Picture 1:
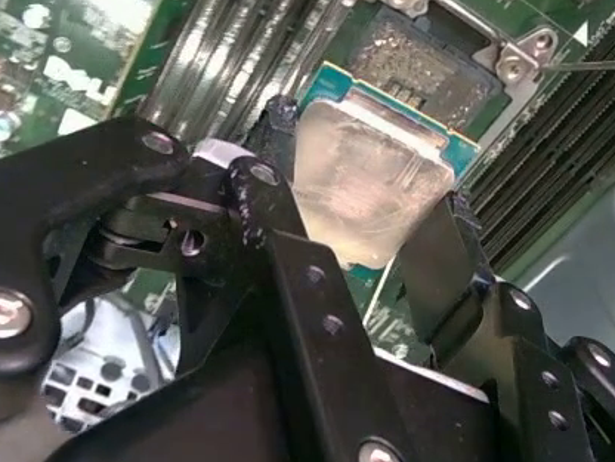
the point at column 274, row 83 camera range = 8.0 inches
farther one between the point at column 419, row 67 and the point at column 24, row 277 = the point at column 419, row 67
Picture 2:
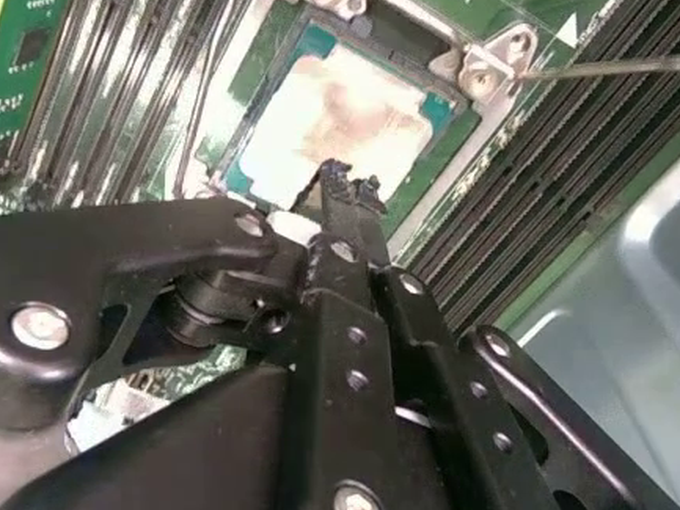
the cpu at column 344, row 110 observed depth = 6.5 inches
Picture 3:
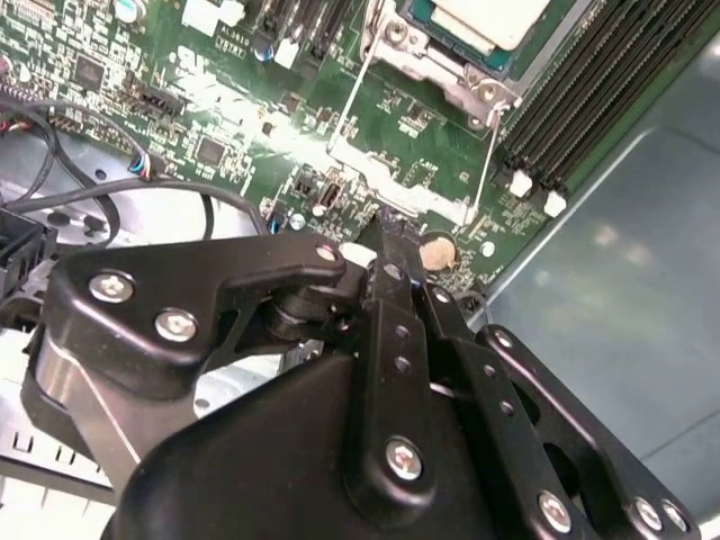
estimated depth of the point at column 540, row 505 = 2.6 inches
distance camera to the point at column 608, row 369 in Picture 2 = 7.1 inches
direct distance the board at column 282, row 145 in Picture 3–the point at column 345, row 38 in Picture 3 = 2.1 inches
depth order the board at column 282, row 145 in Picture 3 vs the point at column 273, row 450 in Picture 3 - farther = the board at column 282, row 145 in Picture 3
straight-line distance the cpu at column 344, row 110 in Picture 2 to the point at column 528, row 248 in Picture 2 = 3.1 inches
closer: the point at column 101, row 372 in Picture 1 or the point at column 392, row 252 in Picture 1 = the point at column 392, row 252 in Picture 1
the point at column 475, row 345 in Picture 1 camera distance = 4.4 inches
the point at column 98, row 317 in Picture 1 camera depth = 11.6 inches
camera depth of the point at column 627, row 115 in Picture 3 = 7.7 inches
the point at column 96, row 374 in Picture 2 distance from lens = 3.6 inches
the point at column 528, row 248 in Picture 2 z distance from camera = 7.9 inches
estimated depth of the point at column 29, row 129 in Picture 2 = 6.5 inches
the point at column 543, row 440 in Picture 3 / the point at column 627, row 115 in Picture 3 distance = 6.4 inches
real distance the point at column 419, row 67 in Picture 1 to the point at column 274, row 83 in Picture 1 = 2.0 inches
